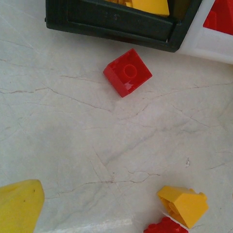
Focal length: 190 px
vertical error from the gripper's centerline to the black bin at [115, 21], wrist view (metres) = up: 0.075
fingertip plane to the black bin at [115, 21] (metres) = 0.105
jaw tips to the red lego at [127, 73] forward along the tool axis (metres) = 0.107
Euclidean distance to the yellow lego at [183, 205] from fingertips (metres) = 0.100
